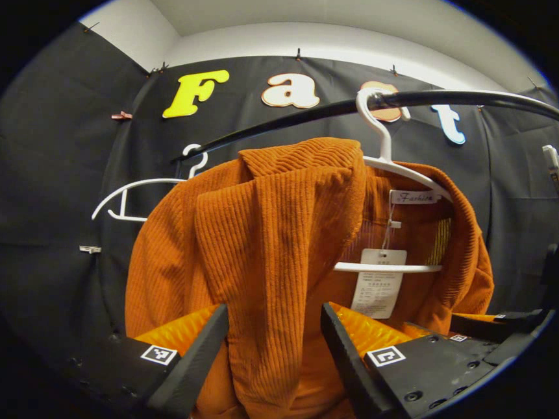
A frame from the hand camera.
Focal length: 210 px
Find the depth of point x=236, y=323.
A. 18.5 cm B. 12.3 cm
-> B.
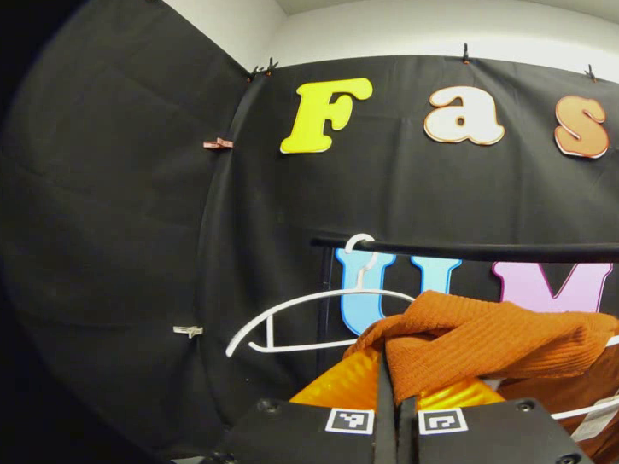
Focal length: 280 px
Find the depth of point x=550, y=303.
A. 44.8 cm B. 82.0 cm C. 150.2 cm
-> A.
